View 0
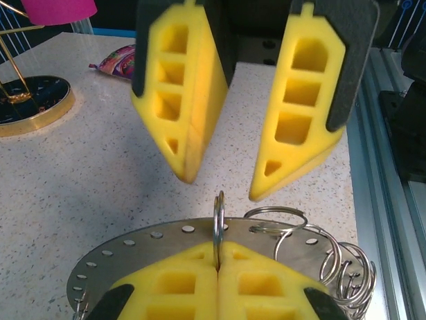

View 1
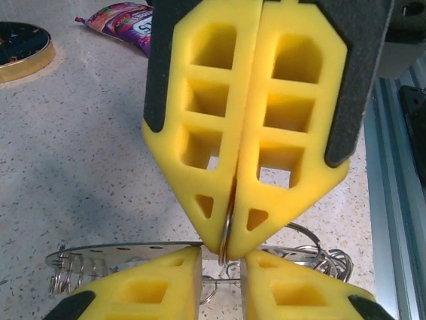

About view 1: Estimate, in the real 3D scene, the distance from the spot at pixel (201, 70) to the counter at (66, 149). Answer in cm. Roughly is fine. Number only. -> 27
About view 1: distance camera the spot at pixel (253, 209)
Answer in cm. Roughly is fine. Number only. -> 7
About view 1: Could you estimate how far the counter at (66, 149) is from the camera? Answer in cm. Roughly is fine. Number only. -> 30
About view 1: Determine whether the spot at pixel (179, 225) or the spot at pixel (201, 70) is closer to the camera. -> spot at pixel (201, 70)
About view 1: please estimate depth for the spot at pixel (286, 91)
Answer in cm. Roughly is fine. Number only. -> 6
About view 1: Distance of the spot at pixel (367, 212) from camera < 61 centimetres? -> Yes
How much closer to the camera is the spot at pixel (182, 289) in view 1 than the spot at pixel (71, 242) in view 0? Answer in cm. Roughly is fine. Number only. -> 20
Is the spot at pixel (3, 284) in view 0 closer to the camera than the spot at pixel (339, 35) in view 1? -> No
